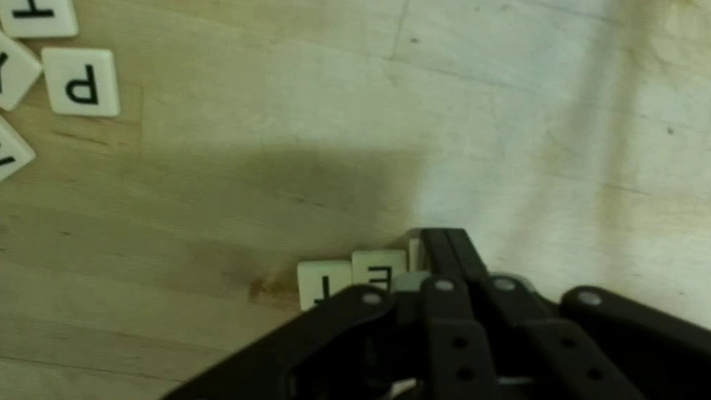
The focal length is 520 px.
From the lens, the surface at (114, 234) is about 17.2 cm away.
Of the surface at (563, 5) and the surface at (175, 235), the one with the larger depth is the surface at (175, 235).
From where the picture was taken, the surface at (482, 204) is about 17.0 cm away.
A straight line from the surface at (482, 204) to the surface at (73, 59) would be 13.0 cm long.
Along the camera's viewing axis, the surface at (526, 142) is 16.1 cm out.
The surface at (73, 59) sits 14.4 cm from the camera.
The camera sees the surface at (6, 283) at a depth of 18.0 cm.
